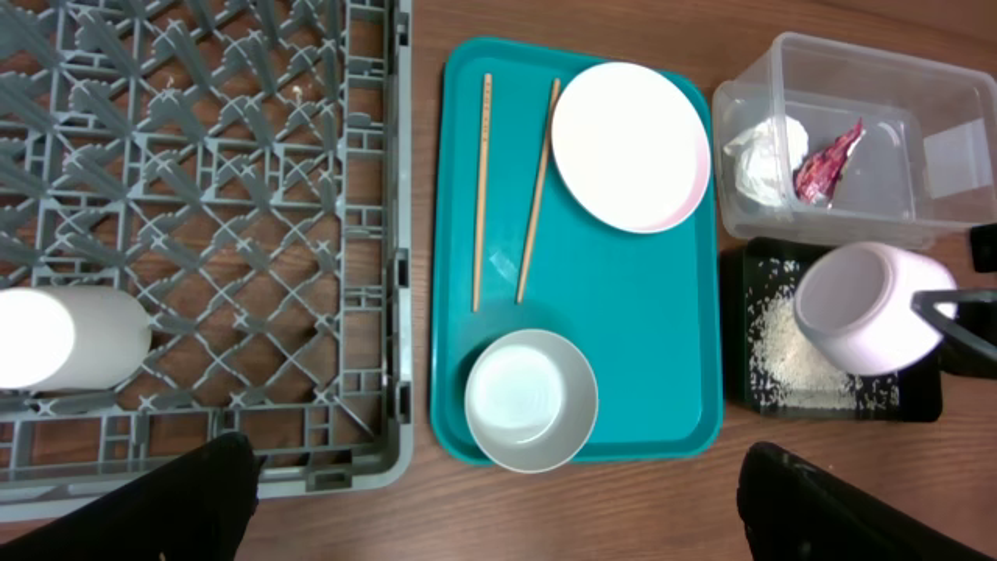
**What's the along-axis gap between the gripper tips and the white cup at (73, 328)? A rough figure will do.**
18cm

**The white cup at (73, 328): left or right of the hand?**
left

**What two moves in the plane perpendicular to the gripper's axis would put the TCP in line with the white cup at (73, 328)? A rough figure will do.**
left: 25cm / down: 8cm

